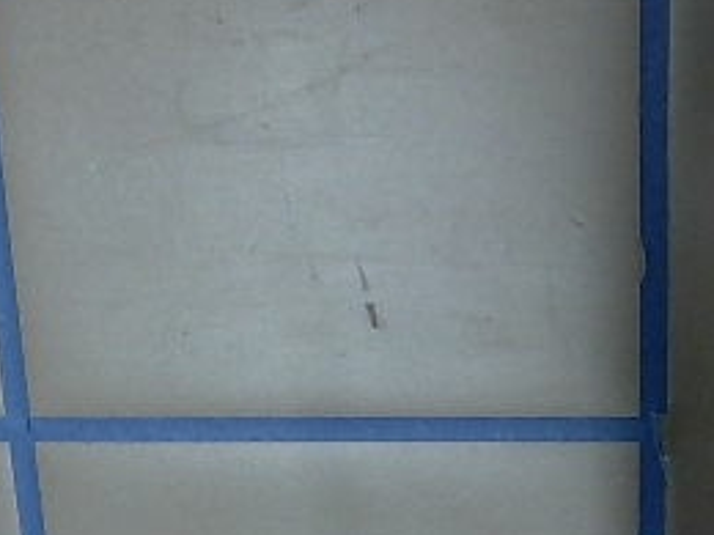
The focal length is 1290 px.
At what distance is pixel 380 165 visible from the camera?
45.8cm

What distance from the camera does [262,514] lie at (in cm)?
50.4

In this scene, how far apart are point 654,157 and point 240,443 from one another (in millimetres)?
190

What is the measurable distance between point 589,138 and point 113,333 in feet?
0.629

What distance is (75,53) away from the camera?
466 millimetres

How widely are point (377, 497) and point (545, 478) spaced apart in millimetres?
64

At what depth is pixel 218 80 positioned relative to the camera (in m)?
0.459

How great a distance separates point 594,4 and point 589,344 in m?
0.123

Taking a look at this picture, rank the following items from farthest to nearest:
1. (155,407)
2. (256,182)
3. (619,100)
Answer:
(155,407), (256,182), (619,100)

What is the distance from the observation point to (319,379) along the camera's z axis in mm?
485

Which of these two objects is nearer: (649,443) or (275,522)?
(649,443)

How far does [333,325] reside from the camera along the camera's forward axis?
478mm

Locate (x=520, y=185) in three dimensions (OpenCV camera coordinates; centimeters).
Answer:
(5.8, -2.9, 45.1)

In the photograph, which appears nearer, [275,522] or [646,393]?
[646,393]

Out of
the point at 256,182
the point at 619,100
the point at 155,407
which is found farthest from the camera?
the point at 155,407

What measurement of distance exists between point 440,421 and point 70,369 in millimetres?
142

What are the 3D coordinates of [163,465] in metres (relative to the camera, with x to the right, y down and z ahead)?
(-0.074, 0.076, 0.505)

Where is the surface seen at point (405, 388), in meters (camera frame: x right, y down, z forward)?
(0.018, 0.045, 0.480)

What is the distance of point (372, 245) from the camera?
467 mm

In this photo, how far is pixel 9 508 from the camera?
52.2cm

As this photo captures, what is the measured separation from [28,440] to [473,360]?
17.6 centimetres

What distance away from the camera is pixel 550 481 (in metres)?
0.480

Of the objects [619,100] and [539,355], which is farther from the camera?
[539,355]
